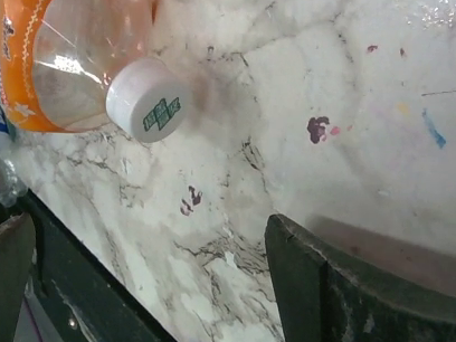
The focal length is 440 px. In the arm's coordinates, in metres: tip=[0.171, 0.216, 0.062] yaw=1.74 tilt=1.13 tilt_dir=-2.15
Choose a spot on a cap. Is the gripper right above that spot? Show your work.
Cap: at (148, 100)
Going straight down, the gripper lands at: (253, 201)
Gap right in the image ≈ -0.018 m
Gap up in the image ≈ 0.041 m
Image right, in the arm's axes = (cos(yaw), sin(yaw)) = (cos(1.74), sin(1.74)) = (-0.168, 0.986)
Image up, in the arm's axes = (-sin(yaw), cos(yaw)) = (-0.986, -0.168)
Move = gap right × image right + gap up × image up = -0.018 × (-0.168, 0.986) + 0.041 × (-0.986, -0.168) = (-0.037, -0.025) m
Target = tip + move = (0.171, 0.216) + (-0.037, -0.025) = (0.134, 0.191) m
Length of the move = √((-0.037)² + (-0.025)²) = 0.045 m
Lined up (within 0.02 m)? 0.045 ≥ 0.02, so no
